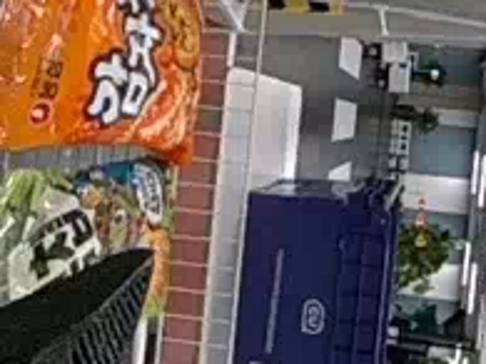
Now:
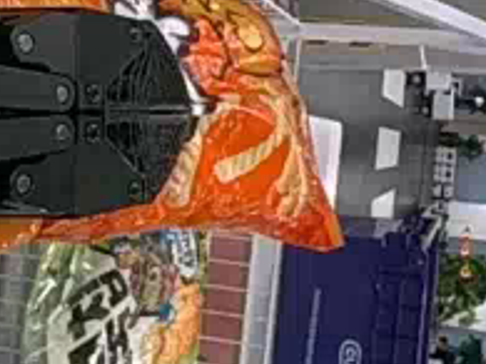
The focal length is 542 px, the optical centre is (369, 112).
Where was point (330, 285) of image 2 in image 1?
[293, 245]
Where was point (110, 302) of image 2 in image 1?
[75, 242]
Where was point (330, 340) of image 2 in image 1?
[293, 300]
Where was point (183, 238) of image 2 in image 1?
[148, 183]
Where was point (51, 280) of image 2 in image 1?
[10, 216]
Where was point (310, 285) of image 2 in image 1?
[274, 245]
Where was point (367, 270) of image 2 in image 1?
[330, 230]
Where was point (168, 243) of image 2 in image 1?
[133, 186]
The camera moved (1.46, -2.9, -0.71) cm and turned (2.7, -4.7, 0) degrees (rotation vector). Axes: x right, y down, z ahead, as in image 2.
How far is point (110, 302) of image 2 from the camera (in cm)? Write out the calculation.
Same point in image 1: (75, 242)
Lens distortion: small
With the camera's turn undone = (75, 242) rotated by (-2.7, 4.7, 0) degrees = (127, 264)
Shift in y = 264 - 302 = -38 px
Pixels from centre = 264 - 112 = 152 px
Depth = (focal length * move down - pixels from centre * move ahead) / shift = (542 * (-2.9) - 152 * (-0.71)) / (-38) = (-1571.8 - (-107.92)) / (-38) = -1463.88 / (-38) = 38.5 cm
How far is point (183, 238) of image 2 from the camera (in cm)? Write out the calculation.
Same point in image 1: (148, 183)
Lens distortion: small
With the camera's turn undone = (148, 183) rotated by (-2.7, 4.7, 0) degrees = (197, 207)
Shift in y = 207 - 238 = -31 px
Pixels from centre = 207 - 112 = 95 px
Depth = (focal length * move down - pixels from centre * move ahead) / shift = (542 * (-2.9) - 95 * (-0.71)) / (-31) = (-1571.8 - (-67.45)) / (-31) = -1504.35 / (-31) = 48.5 cm
